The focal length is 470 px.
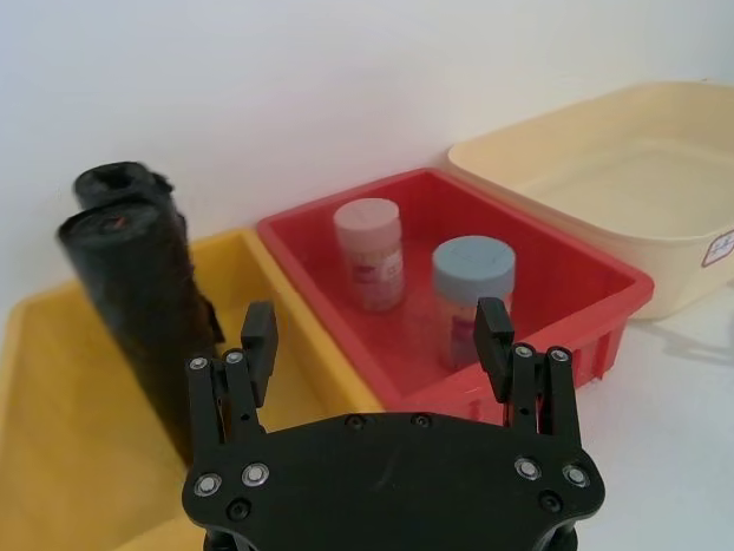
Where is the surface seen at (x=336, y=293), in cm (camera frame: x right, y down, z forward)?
(-2.7, 1.6, 41.8)

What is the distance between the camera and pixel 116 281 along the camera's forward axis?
19.2 cm

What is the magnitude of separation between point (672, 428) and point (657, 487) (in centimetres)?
4.4

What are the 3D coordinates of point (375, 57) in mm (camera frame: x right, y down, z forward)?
(8, -192, 407)

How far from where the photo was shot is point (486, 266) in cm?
28.0

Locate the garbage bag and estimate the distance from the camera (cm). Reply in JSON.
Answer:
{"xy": [136, 301], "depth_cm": 20.0}

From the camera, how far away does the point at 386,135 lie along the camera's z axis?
443 mm

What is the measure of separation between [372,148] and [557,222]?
185mm

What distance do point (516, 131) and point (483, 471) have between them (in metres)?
0.49

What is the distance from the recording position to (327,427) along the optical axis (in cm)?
12.8

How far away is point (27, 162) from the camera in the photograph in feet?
0.97

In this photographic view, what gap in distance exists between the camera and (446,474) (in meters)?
0.12

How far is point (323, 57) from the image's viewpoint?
381 mm

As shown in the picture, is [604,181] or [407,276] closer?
[407,276]

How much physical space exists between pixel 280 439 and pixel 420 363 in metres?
0.23

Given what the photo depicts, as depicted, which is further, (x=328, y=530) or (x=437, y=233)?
(x=437, y=233)

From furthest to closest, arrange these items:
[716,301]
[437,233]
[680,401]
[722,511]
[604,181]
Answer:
1. [604,181]
2. [437,233]
3. [716,301]
4. [680,401]
5. [722,511]

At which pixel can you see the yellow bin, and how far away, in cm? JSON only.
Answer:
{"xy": [34, 380], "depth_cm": 29.7}

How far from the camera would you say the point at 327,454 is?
0.398ft
